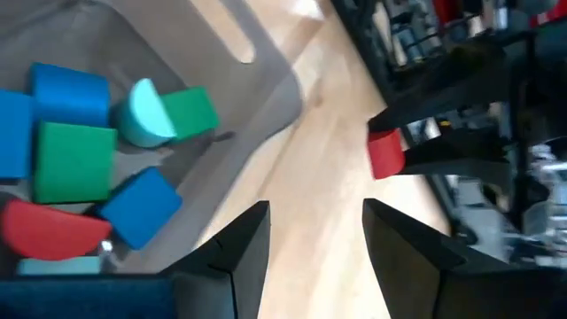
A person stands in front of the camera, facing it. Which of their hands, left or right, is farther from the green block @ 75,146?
left

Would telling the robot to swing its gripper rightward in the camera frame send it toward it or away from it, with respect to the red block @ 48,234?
away from it

